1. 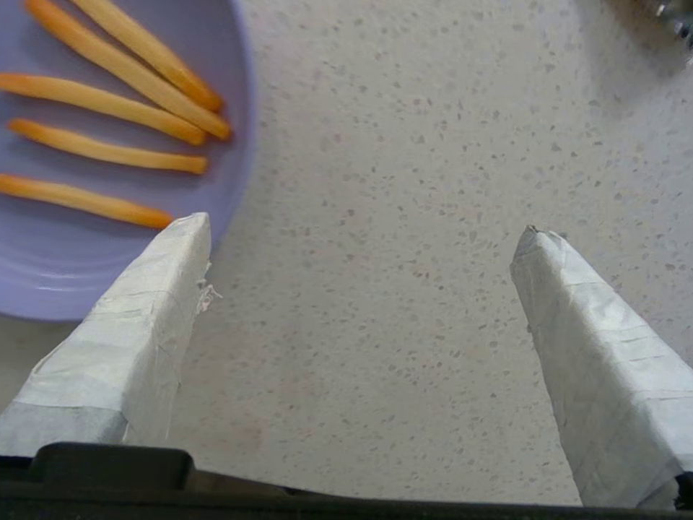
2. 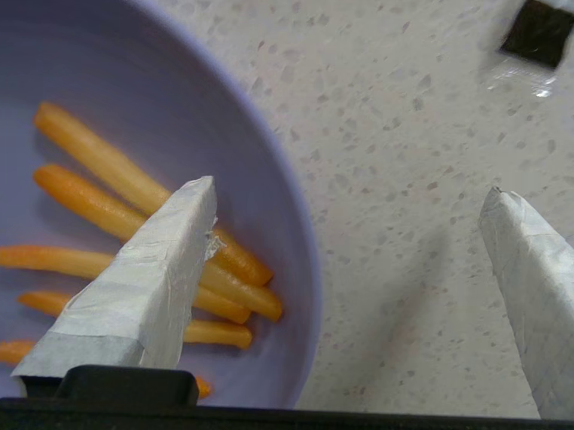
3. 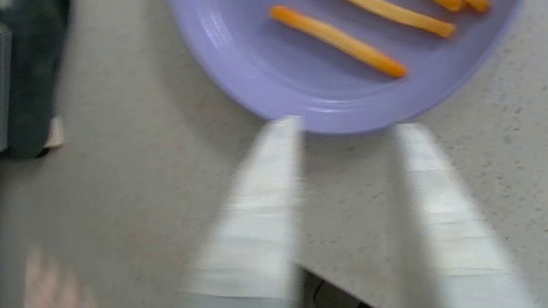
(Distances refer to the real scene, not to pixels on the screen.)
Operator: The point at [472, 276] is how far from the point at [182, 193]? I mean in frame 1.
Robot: 14.3 cm
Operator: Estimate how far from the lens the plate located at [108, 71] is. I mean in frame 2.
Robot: 13.1 cm
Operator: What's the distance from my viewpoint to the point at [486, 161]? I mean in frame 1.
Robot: 21.1 cm
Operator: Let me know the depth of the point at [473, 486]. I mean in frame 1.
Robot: 27.8 cm
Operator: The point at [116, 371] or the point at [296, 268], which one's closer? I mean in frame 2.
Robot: the point at [116, 371]
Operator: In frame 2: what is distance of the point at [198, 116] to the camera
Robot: 13.3 cm
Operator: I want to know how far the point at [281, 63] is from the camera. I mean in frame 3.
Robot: 26.2 cm
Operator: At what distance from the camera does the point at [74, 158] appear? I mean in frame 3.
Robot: 36.2 cm
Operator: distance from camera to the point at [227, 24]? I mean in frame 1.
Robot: 18.4 cm
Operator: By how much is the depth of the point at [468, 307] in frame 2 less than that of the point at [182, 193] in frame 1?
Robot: 6.5 cm
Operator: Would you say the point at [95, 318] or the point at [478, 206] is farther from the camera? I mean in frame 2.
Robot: the point at [478, 206]
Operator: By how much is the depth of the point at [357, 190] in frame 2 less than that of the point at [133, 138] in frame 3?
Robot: 19.0 cm
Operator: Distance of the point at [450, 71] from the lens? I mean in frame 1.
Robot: 19.8 cm
